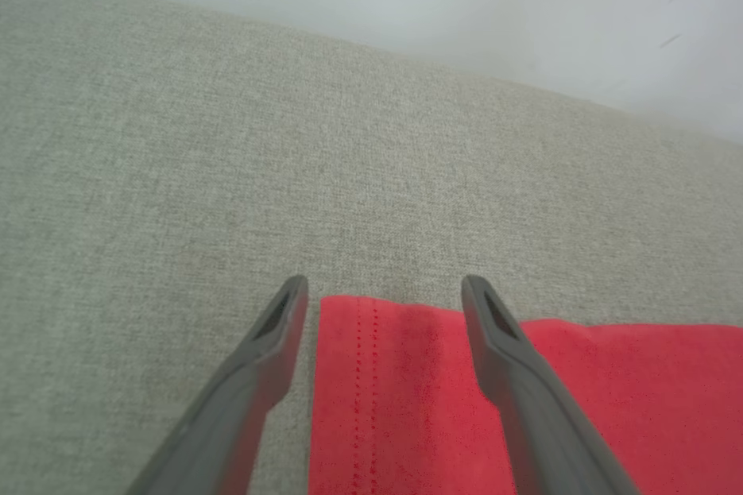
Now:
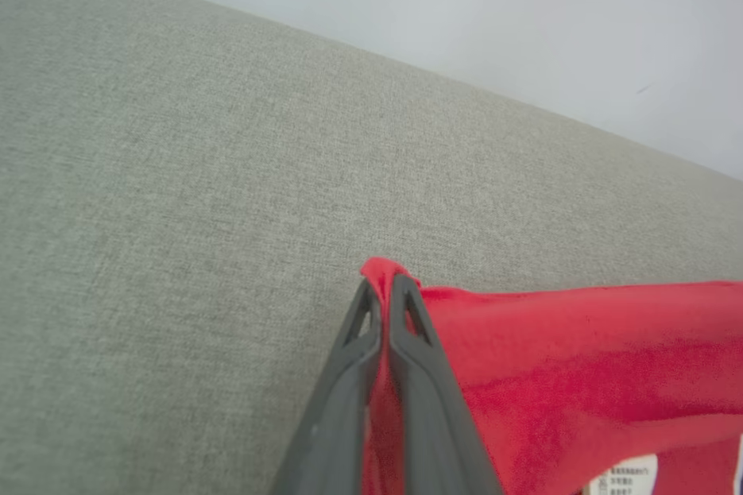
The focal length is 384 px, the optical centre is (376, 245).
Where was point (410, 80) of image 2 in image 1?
[367, 95]
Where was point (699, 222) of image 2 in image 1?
out of view
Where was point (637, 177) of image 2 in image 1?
[676, 202]
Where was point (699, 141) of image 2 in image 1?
[739, 94]
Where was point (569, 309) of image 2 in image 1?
out of view
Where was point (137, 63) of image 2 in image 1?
out of view
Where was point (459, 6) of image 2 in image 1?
out of view
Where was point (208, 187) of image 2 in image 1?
[44, 373]
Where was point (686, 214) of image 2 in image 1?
[737, 253]
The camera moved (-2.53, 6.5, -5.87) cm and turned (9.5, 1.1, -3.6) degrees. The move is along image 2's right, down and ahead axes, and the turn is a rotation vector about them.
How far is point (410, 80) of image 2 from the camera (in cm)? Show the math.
Match in image 1: (367, 95)
Lens distortion: small
With the camera's turn undone = (367, 95) rotated by (-9.5, -1.1, 3.6) degrees = (367, 164)
Shift in y = 164 - 80 = 84 px
Pixels from centre = 164 - 245 = -81 px
Depth = (focal length * move down - pixels from centre * move ahead) / shift = (384 * 6.5 - (-81) * (-5.87)) / 84 = (2496 - 475.47) / 84 = 2020.53 / 84 = 24.1 cm
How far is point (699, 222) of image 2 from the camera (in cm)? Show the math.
Match in image 1: out of view, so can't triangulate
Depth by eye ≈ 23.8 cm
